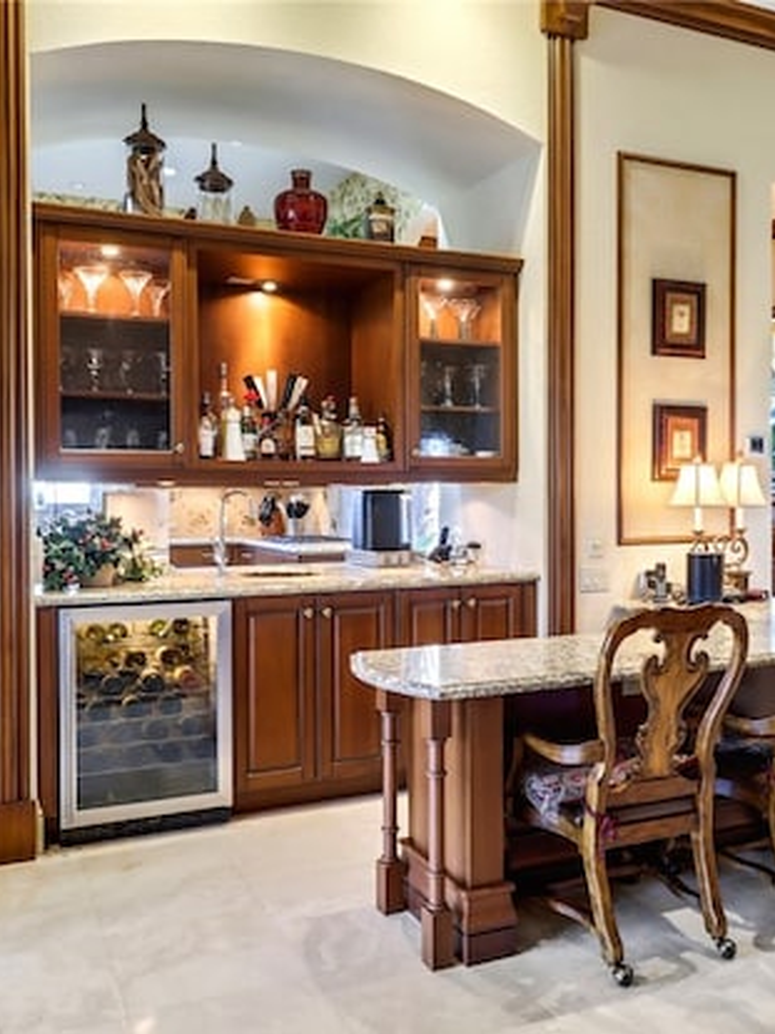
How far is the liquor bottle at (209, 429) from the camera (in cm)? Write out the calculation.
Endpoints: (207, 392), (207, 459)
Actual span ≈ 28.9 cm
Span in the image = 459 − 392 = 67 px
Focal length ≈ 1010 px
Distance from the camera = focal length × actual span ÷ span in the image = 1010 × 28.9 ÷ 67 = 435.7 cm
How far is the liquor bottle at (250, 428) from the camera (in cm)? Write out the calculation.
Endpoints: (250, 404), (250, 460)
Actual span ≈ 24.8 cm
Span in the image = 460 − 404 = 56 px
Distance from the camera = focal length × actual span ÷ span in the image = 1010 × 24.8 ÷ 56 = 447.3 cm
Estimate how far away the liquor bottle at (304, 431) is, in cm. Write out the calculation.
Endpoints: (305, 403), (305, 459)
Actual span ≈ 25.4 cm
Span in the image = 459 − 403 = 56 px
Distance from the camera = focal length × actual span ÷ span in the image = 1010 × 25.4 ÷ 56 = 458.1 cm
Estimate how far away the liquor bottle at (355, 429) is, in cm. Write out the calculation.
Endpoints: (353, 396), (354, 460)
Actual span ≈ 30.0 cm
Span in the image = √((354 − 353)² + (460 − 396)²) = 64 px
Distance from the camera = focal length × actual span ÷ span in the image = 1010 × 30.0 ÷ 64 = 473.4 cm
